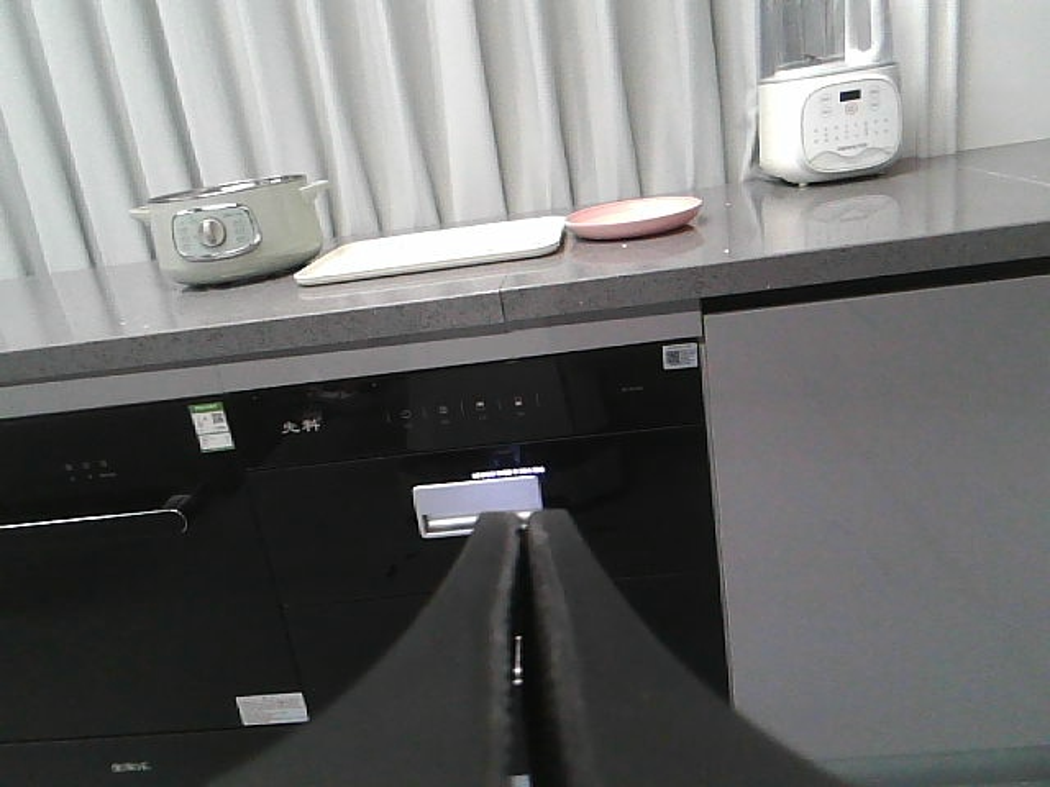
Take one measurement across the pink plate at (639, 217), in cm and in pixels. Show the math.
Physical size: about 17.8 cm
Edge pixels: (568, 227), (698, 209)
Apparent size = sqrt((698 - 568)^2 + (227 - 209)^2) = 131 px
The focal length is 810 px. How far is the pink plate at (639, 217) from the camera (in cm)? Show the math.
Distance from the camera = focal length * physical size / apparent size = 810 * 17.8 / 131 = 110.1 cm
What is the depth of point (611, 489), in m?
1.026
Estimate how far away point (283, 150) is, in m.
1.534
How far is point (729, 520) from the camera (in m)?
1.025
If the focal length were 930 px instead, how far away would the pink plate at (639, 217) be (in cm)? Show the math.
Distance from the camera = focal length * physical size / apparent size = 930 * 17.8 / 131 = 126.4 cm
